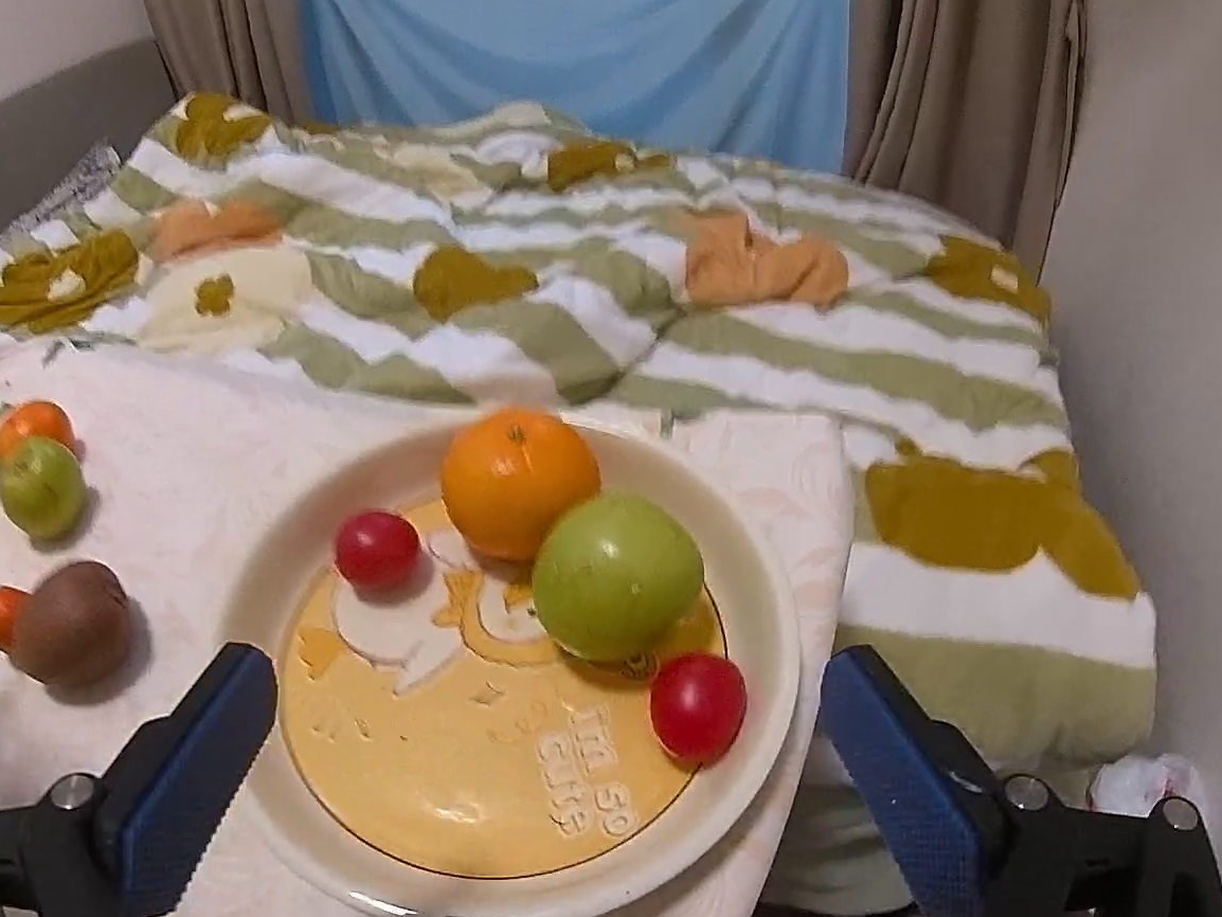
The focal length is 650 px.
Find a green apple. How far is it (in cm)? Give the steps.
Pixel: (616, 574)
Edges: (548, 632), (676, 521)
Apparent size = √((676 − 548)² + (632 − 521)²) = 169 px
Real size ≈ 5.4 cm
Distance = focal length × real size ÷ apparent size = 650 × 5.4 ÷ 169 = 20.8 cm
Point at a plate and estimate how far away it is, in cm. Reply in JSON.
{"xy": [457, 779], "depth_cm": 19.2}
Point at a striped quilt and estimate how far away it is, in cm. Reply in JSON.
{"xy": [439, 263], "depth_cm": 73.1}
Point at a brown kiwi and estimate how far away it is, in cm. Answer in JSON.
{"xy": [75, 622], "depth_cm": 20.4}
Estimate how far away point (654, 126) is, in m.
1.307
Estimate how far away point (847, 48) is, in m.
1.024
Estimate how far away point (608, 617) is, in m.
0.194
